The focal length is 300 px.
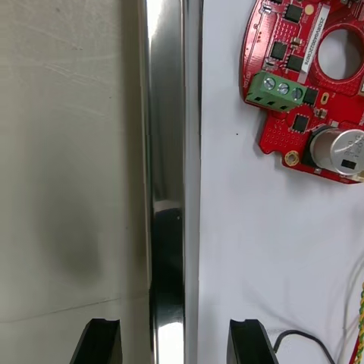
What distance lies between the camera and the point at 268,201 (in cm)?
13.3

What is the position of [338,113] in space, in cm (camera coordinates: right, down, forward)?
(6.7, -2.9, 12.9)

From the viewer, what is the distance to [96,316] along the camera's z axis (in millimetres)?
125

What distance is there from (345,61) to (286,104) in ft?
0.117

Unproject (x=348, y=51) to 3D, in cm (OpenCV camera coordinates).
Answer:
(6.9, -5.4, 12.5)

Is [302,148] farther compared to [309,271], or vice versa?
[309,271]

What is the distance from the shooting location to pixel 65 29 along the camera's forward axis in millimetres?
96

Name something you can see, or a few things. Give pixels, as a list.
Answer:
- metal tray [167, 129]

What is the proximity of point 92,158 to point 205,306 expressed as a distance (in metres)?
0.085

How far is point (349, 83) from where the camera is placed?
0.416 feet

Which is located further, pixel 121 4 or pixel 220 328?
pixel 220 328

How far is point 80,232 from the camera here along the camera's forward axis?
0.114 m

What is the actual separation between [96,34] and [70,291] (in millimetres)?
97

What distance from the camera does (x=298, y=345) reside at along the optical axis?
0.524 ft

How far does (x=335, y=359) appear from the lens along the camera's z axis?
0.170 m

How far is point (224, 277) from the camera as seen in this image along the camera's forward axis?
0.450 ft

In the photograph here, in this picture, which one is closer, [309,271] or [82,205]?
[82,205]
